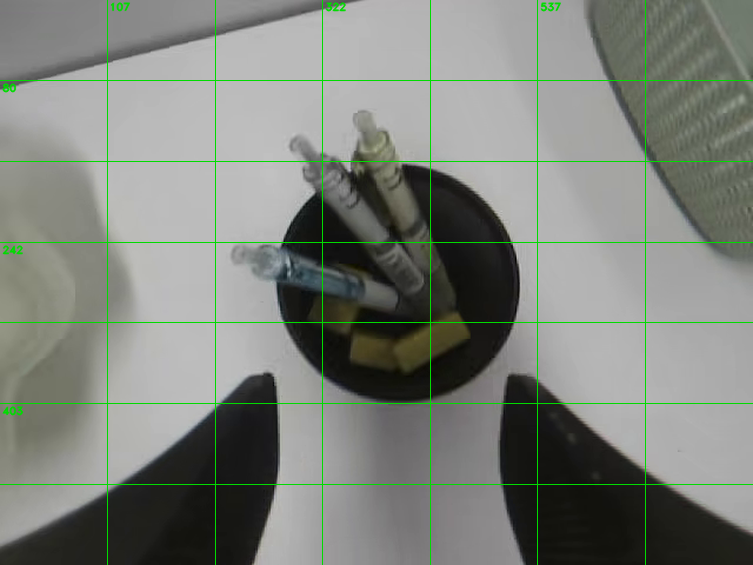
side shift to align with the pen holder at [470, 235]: right: 3.2 cm
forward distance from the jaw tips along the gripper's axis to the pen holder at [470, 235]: 10.7 cm
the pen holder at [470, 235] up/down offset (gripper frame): up: 0.7 cm
